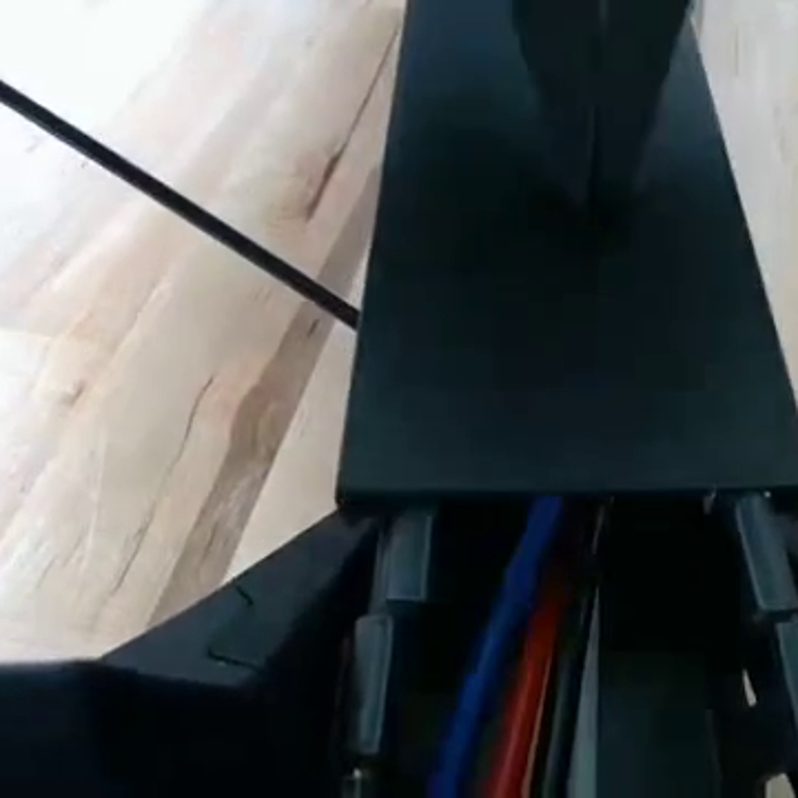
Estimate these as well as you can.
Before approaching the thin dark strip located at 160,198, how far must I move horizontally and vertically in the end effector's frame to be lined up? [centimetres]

9.8 centimetres to the left and 4.3 centimetres up

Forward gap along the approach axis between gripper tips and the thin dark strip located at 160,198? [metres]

0.096 metres

